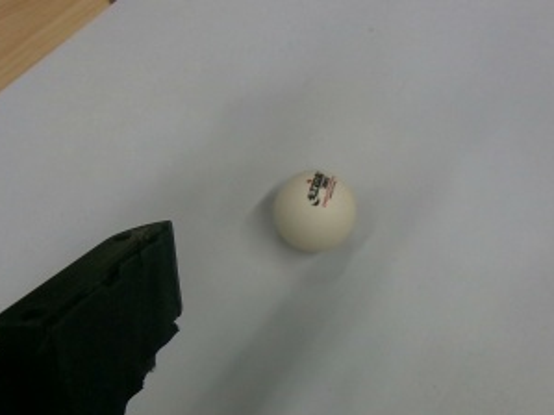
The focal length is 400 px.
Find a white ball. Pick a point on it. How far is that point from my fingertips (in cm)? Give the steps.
Where the fingertips would meet: pixel (373, 249), depth ≈ 11.4 cm
White ball: pixel (315, 201), depth ≈ 17.9 cm
Forward = object depth - fingertip depth = 17.9 - 11.4 = 6.5 cm
Right of the fingertips ≈ -2.0 cm
Down from the fingertips ≈ -1.7 cm
Total distance = √(forward² + right² + down²) = √(6.5² + (-2.0)² + (-1.7)²) = 7.0 cm
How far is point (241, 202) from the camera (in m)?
0.216
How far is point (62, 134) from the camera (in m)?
0.217
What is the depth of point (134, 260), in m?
0.073
